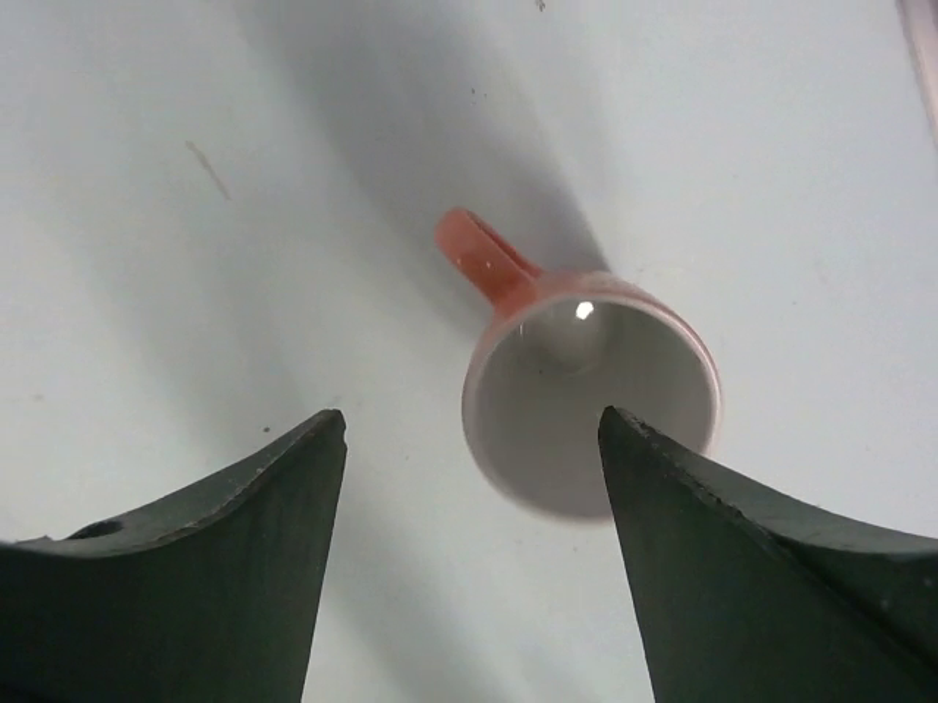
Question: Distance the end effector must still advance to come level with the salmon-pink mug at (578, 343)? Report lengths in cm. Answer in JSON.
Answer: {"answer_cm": 7.0}

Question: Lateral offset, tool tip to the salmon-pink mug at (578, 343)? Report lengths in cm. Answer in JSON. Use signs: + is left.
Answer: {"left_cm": -4.3}

